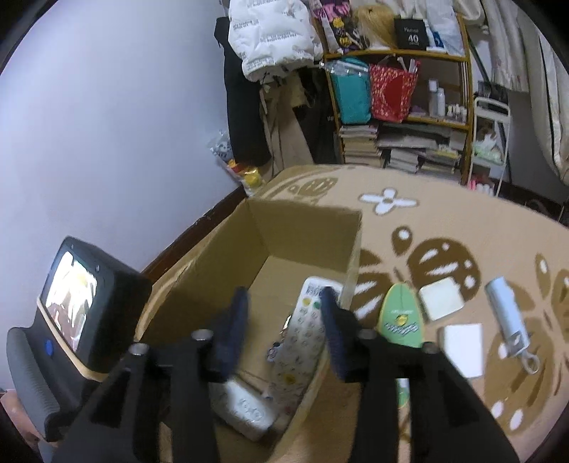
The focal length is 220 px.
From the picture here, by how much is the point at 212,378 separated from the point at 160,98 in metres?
1.191

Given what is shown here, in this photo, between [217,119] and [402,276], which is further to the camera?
[217,119]

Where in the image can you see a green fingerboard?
(400, 317)

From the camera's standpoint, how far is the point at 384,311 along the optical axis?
21.5 cm

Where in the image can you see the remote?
[302,342]

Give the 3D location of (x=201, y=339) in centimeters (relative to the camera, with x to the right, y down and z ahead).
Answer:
(-3.2, 4.0, 7.4)

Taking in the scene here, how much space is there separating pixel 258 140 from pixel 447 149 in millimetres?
958

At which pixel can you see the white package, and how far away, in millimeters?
[245,406], 165 millimeters

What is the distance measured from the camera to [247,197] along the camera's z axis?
4.603ft

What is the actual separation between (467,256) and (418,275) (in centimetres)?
9.6

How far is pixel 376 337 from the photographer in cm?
7.2

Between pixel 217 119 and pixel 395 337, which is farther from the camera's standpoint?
pixel 217 119

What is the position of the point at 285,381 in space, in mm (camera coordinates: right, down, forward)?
(1, 140, 179)

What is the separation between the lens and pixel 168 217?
3.458ft

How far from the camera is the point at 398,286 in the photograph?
0.754 ft

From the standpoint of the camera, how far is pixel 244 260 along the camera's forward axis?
0.929 ft

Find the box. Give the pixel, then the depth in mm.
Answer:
(285,228), 273 mm

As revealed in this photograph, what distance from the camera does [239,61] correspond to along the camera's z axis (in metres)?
0.749

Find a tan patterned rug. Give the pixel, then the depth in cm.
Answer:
(445, 228), 29.0 cm

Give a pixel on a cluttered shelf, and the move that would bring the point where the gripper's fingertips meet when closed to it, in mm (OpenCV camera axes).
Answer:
(398, 107), offset (484, -582, 593)

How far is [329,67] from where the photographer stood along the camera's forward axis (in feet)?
2.488

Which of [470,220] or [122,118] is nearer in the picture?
[470,220]

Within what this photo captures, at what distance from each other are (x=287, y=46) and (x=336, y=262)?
77.1 cm
